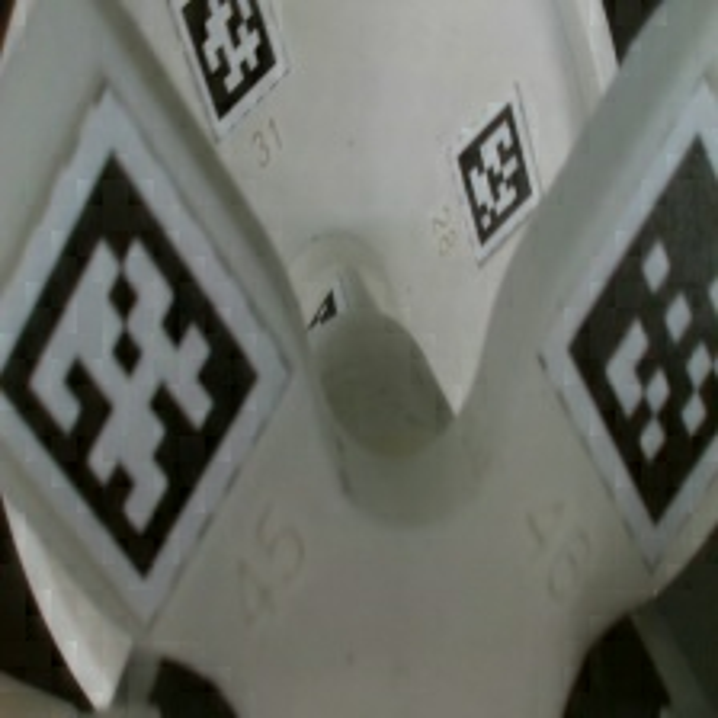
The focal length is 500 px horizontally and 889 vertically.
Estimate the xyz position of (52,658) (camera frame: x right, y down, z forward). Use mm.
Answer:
(-107, 59, 174)

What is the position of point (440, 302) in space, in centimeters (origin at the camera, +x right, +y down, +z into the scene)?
(2.7, -1.0, 17.5)

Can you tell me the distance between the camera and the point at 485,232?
0.173 metres

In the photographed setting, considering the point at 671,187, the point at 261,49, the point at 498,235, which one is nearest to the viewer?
the point at 671,187

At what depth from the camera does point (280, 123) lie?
0.518 feet

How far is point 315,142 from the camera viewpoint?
6.31 inches

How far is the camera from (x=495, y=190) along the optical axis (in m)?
0.171

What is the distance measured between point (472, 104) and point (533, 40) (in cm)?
2.2

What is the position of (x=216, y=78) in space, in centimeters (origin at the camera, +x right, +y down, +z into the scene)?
(-4.4, -4.6, 15.2)

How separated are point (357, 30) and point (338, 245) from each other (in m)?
0.038

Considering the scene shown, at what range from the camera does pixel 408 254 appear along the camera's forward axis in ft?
0.559

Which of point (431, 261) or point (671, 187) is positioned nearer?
point (671, 187)

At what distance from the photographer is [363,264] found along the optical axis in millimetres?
166

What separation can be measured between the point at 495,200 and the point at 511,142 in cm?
1.2

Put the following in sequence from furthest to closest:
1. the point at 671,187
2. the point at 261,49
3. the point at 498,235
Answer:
the point at 498,235
the point at 261,49
the point at 671,187

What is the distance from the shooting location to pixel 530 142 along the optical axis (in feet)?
0.554

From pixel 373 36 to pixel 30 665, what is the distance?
16.6 centimetres

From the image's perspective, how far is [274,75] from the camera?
0.155 meters

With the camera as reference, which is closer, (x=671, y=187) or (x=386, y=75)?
(x=671, y=187)

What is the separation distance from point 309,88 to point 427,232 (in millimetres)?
47

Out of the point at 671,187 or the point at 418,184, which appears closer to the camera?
the point at 671,187

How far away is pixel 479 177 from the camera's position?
16.9 centimetres
